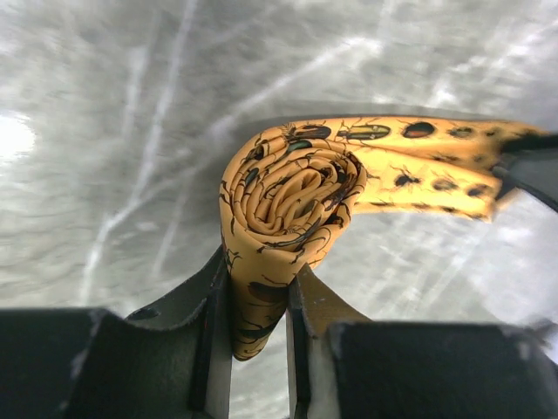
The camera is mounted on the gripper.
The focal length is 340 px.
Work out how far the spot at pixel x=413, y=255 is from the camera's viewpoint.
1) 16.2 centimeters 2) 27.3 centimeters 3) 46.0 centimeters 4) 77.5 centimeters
2
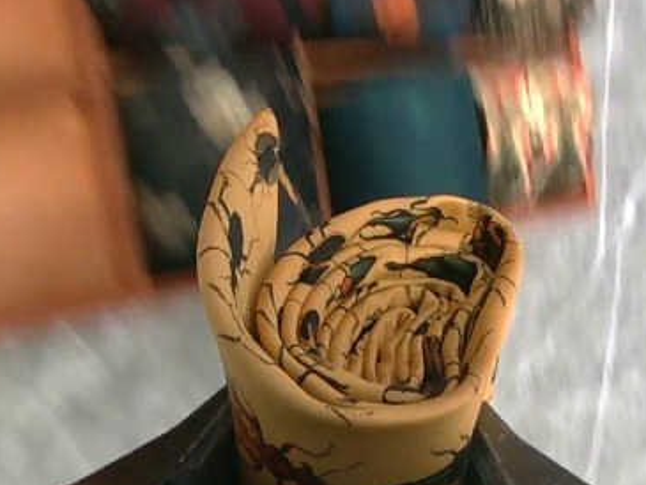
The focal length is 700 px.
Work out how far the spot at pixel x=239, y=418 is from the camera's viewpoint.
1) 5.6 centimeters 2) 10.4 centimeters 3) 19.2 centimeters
2
